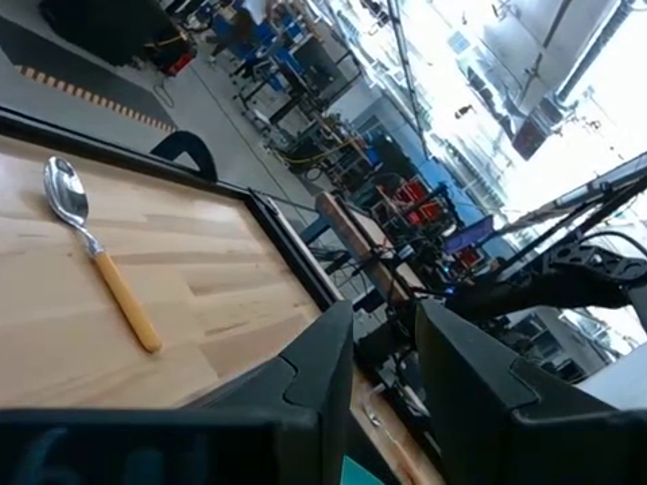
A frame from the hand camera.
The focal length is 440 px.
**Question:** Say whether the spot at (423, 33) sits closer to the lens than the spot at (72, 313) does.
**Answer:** no

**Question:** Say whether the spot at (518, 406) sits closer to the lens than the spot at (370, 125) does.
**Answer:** yes

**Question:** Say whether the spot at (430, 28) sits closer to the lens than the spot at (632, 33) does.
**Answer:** no

